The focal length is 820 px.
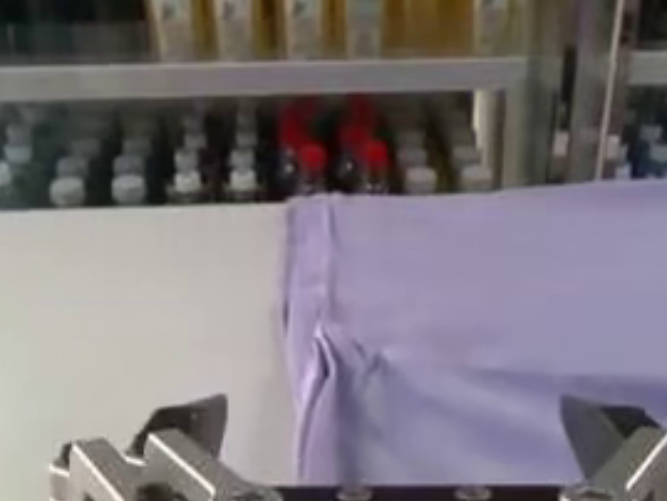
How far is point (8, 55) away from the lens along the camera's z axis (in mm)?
932

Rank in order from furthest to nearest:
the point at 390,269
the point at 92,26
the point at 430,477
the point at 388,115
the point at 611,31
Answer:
1. the point at 388,115
2. the point at 92,26
3. the point at 611,31
4. the point at 390,269
5. the point at 430,477

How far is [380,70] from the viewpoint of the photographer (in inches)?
36.82

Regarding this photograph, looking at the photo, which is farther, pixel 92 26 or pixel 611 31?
pixel 92 26

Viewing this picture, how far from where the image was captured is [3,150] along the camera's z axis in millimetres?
1062

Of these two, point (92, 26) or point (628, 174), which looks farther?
point (628, 174)

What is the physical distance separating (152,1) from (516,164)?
483mm

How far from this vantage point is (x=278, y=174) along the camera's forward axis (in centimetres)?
105.0

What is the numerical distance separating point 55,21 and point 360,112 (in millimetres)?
416

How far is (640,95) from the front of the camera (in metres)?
1.221

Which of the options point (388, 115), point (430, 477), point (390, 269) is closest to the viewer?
point (430, 477)

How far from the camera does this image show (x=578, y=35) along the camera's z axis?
0.839 meters

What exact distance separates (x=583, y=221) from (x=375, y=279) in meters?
0.123

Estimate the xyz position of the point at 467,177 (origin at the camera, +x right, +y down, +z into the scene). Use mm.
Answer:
(169, -93, 1027)

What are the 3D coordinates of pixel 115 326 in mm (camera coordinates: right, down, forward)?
(-91, 31, 345)

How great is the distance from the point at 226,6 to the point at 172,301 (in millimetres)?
632

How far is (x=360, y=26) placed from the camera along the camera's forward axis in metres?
0.936

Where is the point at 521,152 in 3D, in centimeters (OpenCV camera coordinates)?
(23.4, -12.2, 100.6)

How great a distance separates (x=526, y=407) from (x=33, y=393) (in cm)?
18.3

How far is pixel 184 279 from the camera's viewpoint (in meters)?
0.381

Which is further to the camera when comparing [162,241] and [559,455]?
[162,241]

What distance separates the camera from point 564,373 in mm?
318

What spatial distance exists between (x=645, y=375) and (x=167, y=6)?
2.444 ft
